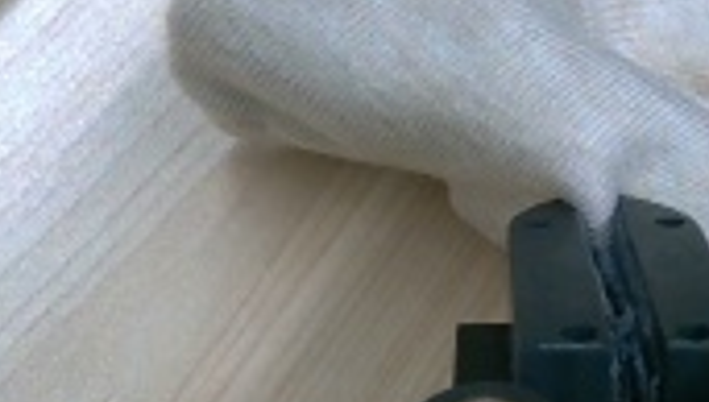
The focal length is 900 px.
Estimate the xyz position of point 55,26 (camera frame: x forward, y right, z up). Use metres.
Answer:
(0.149, -0.043, 0.025)

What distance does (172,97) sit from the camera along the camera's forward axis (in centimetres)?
14.7

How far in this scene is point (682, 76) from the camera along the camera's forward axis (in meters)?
0.12

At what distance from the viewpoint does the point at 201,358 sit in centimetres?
13.6

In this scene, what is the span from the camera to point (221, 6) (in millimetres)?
101

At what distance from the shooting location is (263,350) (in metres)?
0.14

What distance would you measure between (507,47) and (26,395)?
84mm

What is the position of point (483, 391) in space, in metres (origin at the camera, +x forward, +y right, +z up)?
(0.072, 0.011, -0.016)

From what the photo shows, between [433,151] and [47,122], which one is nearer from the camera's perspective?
[433,151]

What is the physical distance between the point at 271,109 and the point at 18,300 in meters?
0.05

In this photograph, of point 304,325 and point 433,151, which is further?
point 304,325

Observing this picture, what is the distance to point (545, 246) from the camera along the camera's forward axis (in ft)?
0.29

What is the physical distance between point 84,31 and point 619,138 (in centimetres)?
8.8

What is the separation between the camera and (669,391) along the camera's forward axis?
72mm

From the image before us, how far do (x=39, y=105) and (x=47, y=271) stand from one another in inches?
0.99

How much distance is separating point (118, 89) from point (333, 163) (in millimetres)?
34

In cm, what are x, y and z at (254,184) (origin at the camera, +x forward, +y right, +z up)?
(14.4, -1.4, 0.2)

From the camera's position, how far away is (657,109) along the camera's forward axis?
0.10 metres

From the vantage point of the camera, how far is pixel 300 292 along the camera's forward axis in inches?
5.49
